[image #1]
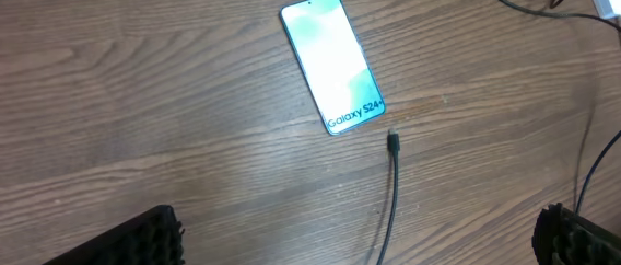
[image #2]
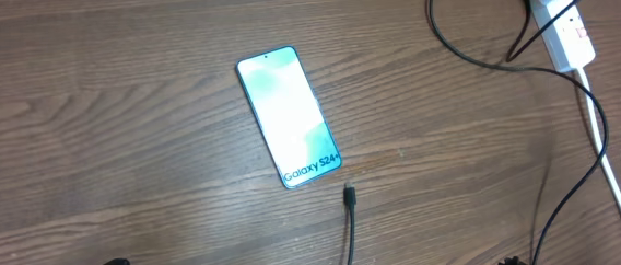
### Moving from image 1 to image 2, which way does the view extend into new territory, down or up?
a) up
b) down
a

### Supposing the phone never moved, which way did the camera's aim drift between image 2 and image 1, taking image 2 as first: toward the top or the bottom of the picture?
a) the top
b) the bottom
b

